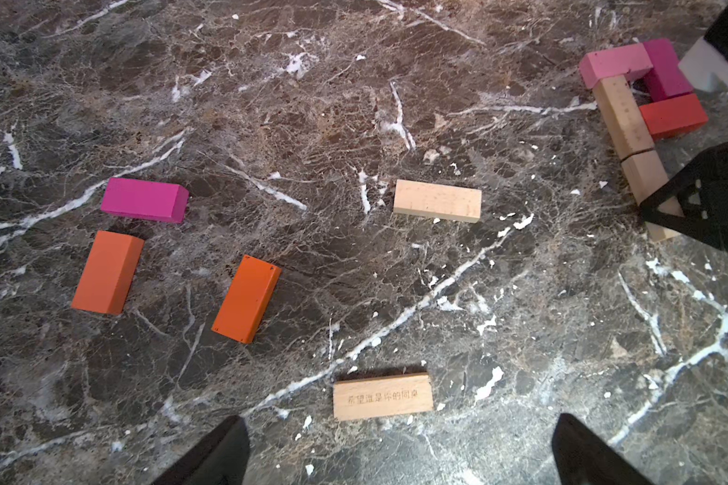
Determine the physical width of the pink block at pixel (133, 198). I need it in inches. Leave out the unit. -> 1.2
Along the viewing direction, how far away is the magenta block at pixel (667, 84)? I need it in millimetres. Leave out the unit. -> 303
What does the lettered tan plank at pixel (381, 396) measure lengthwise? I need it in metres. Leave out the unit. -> 0.074
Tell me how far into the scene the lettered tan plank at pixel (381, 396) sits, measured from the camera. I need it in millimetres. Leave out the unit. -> 236
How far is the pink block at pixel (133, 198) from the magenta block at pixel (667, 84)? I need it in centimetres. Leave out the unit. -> 49.8
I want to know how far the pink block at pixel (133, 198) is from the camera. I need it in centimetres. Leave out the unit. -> 26.3
